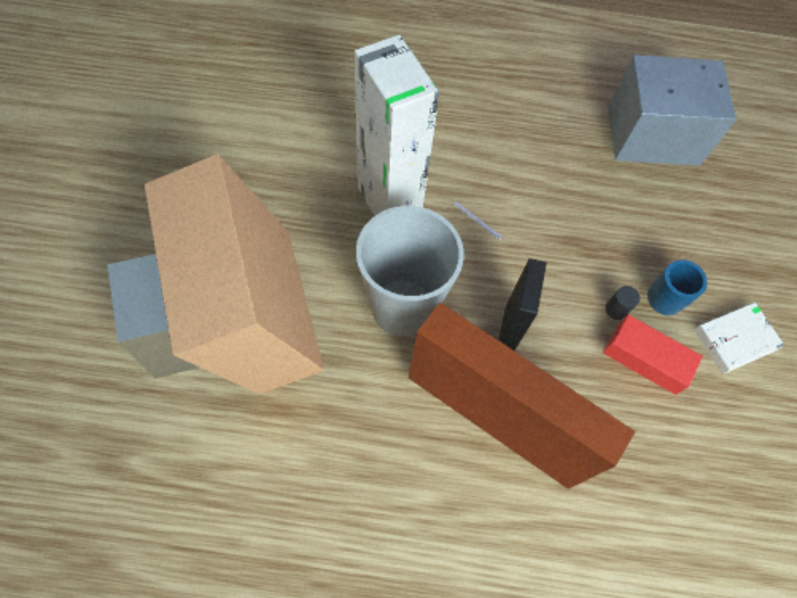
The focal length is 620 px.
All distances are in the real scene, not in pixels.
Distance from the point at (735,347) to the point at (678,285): 61 mm
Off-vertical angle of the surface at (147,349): 0 degrees
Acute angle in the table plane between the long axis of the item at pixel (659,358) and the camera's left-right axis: 32 degrees
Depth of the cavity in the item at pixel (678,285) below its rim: 29 mm
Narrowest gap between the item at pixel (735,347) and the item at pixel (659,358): 19 mm
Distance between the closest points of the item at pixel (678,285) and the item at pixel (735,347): 16 mm
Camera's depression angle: 65 degrees
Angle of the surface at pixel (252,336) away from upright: 0 degrees
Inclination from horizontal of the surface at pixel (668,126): 90 degrees
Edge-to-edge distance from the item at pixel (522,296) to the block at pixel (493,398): 31 mm
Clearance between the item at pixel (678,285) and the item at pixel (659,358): 26 mm
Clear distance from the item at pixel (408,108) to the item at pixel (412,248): 29 mm
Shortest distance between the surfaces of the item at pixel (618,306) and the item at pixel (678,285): 17 mm
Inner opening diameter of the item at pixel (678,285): 25 mm
